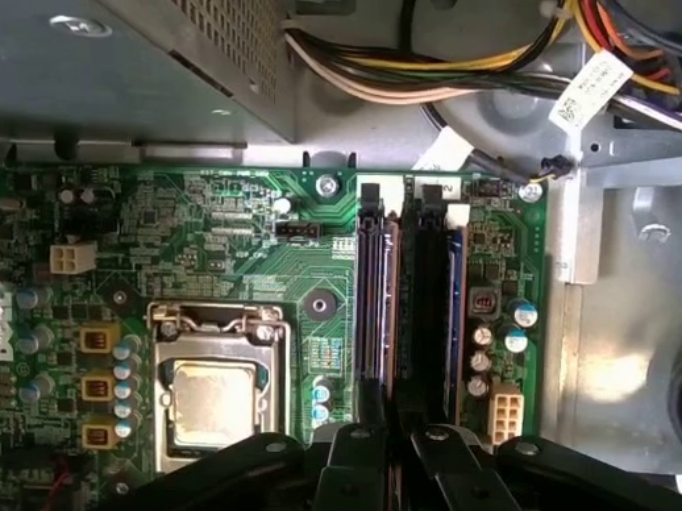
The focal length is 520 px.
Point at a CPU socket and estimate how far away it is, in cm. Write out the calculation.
Position in the image: (221, 354)
Endpoints: (154, 387), (288, 380)
Size in the image = √((288 - 154)² + (387 - 380)²) = 134 px
Physical size ≈ 5.0 cm
Distance = focal length × physical size / size in the image = 520 × 5.0 / 134 = 19.4 cm
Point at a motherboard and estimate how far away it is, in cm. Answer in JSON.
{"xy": [128, 319], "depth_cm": 19.4}
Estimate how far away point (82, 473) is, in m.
0.20
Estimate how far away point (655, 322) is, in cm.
20.3
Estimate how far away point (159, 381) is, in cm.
19.1
